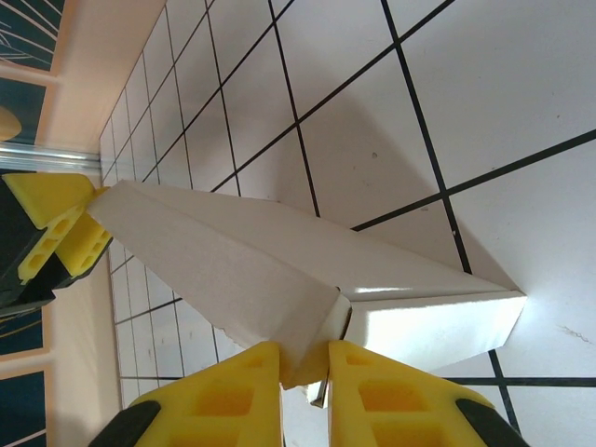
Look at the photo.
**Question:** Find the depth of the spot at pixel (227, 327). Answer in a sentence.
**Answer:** The photo places the spot at pixel (227, 327) at a depth of 11.3 centimetres.

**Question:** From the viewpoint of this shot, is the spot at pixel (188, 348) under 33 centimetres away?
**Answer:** Nope

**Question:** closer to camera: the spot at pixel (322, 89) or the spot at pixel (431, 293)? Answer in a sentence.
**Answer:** Between the spot at pixel (322, 89) and the spot at pixel (431, 293), the one that comes first in depth is the spot at pixel (431, 293).

